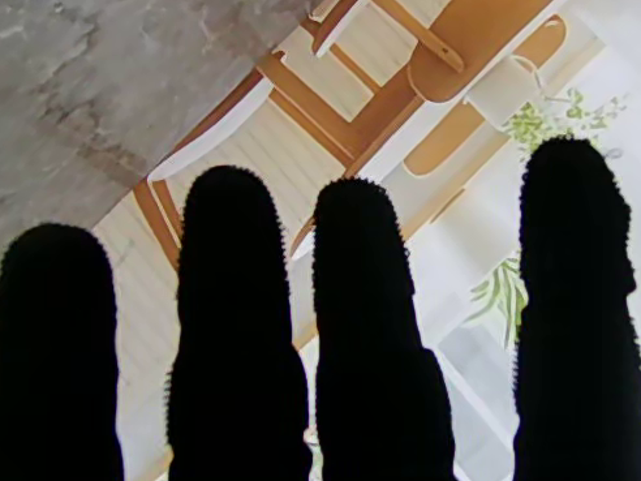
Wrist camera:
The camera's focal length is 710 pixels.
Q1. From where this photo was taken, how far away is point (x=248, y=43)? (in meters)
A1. 0.502 metres

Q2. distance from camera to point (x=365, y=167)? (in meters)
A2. 0.518 metres

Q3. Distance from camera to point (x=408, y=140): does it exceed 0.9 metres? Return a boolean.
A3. False

